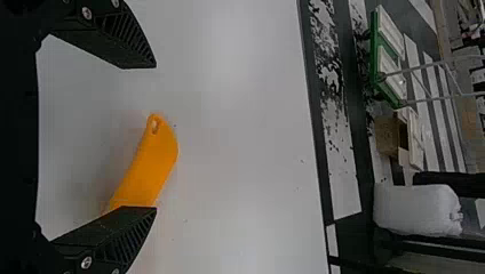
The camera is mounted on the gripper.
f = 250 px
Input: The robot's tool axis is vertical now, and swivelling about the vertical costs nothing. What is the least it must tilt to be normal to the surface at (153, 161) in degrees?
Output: 7 deg.
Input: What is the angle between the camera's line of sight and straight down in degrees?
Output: 41 deg.
